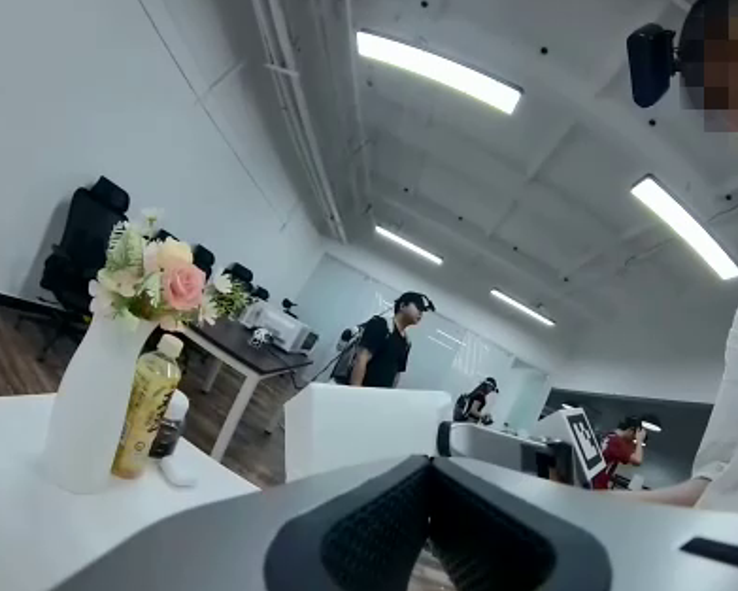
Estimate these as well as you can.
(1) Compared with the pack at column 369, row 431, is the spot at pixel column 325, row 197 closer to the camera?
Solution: no
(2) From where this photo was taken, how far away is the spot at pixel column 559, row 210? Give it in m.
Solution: Looks like 3.018 m.
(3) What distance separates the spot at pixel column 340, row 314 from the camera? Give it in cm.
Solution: 541.1 cm or so.
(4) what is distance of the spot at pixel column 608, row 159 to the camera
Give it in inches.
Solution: 79.6 in, roughly.
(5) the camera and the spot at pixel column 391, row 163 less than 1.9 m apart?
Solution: no
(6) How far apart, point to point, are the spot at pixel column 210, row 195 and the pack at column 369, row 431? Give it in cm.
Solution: I'd say 350.9 cm.
